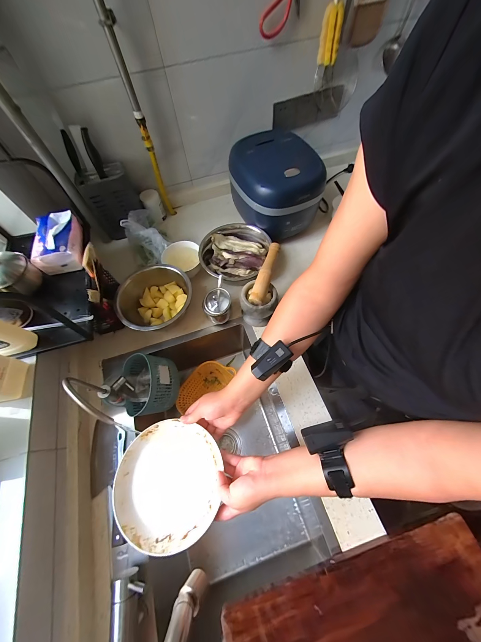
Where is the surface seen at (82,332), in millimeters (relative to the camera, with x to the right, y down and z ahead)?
(-344, 25, 486)

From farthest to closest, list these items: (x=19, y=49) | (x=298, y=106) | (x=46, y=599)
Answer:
(x=298, y=106) → (x=19, y=49) → (x=46, y=599)

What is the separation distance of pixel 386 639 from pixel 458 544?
205 mm

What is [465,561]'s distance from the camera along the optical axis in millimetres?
409

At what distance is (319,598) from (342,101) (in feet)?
4.17

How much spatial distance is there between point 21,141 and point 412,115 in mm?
784

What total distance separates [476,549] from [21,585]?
82.3cm

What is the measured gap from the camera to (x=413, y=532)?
0.43 meters

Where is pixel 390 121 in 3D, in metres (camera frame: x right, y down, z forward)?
(0.127, -0.169, 0.188)

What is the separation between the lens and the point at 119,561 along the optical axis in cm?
44.7

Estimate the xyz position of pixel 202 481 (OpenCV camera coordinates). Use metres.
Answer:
(-0.073, 0.306, 0.425)

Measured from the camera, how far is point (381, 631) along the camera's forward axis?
0.37 m

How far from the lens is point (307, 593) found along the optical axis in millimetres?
399

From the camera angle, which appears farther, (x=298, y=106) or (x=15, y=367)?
(x=298, y=106)

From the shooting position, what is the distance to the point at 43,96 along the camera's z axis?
55.9cm

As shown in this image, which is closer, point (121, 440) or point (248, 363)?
point (248, 363)

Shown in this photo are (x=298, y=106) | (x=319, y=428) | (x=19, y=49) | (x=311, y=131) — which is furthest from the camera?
(x=311, y=131)

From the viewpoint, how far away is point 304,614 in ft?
1.28

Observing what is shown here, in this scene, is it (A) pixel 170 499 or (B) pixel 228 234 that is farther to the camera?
(B) pixel 228 234

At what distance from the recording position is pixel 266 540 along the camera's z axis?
61.5 centimetres

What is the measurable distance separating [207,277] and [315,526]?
781mm

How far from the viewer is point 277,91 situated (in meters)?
0.71

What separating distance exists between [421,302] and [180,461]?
0.48 m
